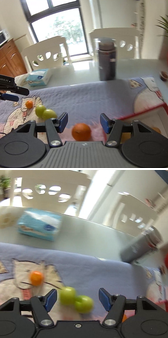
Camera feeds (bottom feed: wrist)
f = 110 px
1. Based on this photo, what's the distance between the point at [83, 198] and the point at [83, 253]?
A. 195 mm B. 280 mm
B. 280 mm
2. What's farther from the viewpoint: the point at [6, 191] or the quilt @ [92, 267]?
A. the point at [6, 191] B. the quilt @ [92, 267]
A. the point at [6, 191]
3. Compute the depth of the point at [140, 310] in camera coordinates.
A. 20 mm B. 29 mm C. 64 mm D. 43 mm
C. 64 mm
4. If I'm looking through this camera, how far away is the point at [83, 198]?
A. 479 mm B. 250 mm
A. 479 mm
5. distance from camera to the point at [36, 198]?
A. 624 mm B. 424 mm C. 288 mm
B. 424 mm
6. The point at [64, 201] and the point at [28, 238]: which of them is farther from the lens?
A. the point at [64, 201] B. the point at [28, 238]
A. the point at [64, 201]
7. Estimate the camera's range to the point at [83, 253].
A. 104 mm B. 162 mm C. 391 mm D. 252 mm
C. 391 mm
